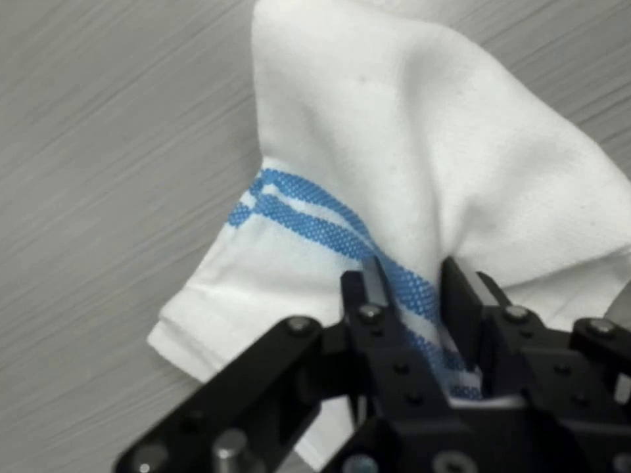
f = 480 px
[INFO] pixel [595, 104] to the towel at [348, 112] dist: 3.4 in.
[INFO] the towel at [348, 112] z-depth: 5.7 in.
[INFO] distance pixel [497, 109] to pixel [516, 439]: 3.9 in.
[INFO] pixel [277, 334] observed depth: 4.6 in.
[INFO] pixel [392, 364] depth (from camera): 3.9 in.
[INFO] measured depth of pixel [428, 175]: 5.8 in.
